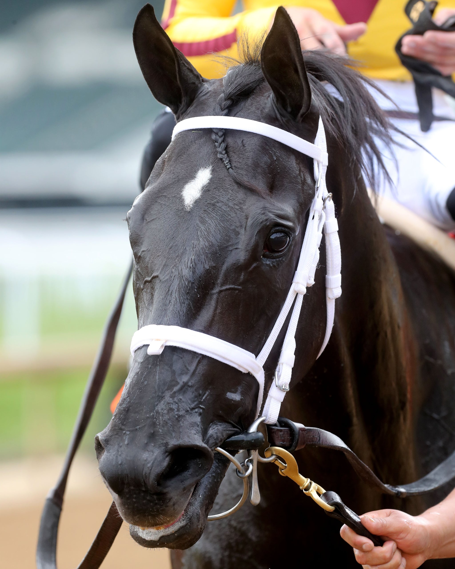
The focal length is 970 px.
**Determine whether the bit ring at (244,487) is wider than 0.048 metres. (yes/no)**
yes

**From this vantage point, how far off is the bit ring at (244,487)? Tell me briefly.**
Roughly 1.29 metres from the viewpoint.

